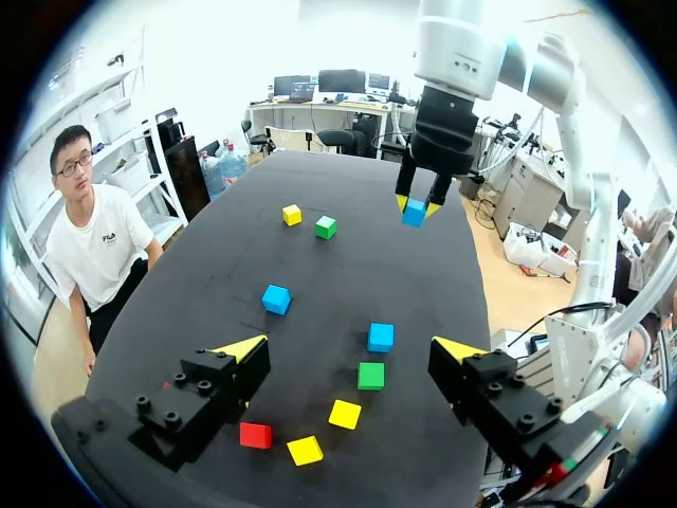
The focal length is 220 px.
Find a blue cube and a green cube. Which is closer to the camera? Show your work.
Blue cube: pixel (381, 337), depth ~ 27.5 cm
Green cube: pixel (370, 375), depth ~ 23.9 cm
Comparison: 23.9 < 27.5
Closer to the camera: green cube
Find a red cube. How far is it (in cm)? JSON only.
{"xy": [255, 434], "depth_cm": 17.5}
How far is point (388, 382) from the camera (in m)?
0.258
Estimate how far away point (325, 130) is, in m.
1.562
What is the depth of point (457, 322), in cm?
32.4
